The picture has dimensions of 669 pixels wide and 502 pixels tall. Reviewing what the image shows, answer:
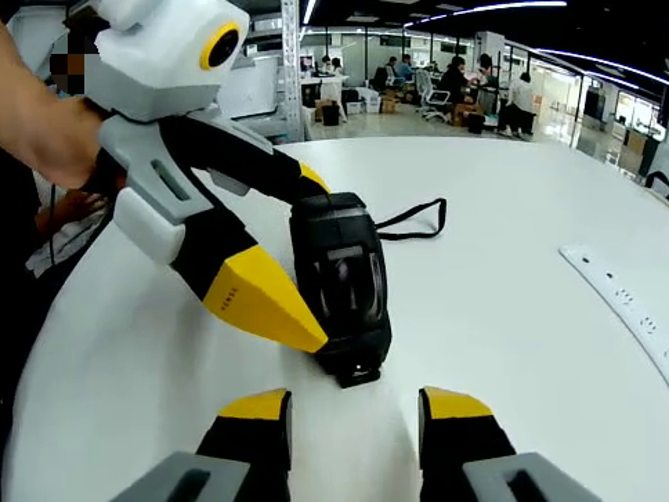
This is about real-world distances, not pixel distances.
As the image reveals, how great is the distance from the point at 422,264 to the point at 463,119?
4405mm

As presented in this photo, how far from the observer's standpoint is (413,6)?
4167 millimetres

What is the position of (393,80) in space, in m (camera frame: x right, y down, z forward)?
(1.107, -3.389, 5.026)

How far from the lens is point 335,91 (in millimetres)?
3818

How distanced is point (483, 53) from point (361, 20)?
2.598 m

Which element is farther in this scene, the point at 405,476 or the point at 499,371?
the point at 499,371

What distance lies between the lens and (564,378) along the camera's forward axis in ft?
0.444

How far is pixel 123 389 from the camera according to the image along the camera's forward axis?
147mm

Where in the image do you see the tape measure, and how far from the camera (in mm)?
(343, 278), 135 mm

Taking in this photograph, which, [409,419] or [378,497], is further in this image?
[409,419]

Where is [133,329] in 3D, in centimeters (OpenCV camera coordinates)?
(-16.6, 6.3, 19.2)

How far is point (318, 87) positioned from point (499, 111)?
287.2 cm

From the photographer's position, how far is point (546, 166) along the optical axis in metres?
0.473

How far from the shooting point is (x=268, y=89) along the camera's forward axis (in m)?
1.091

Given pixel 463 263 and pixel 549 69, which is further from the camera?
pixel 549 69

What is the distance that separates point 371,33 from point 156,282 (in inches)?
258.91

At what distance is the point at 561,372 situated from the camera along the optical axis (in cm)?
13.9

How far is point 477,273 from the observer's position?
0.228 meters
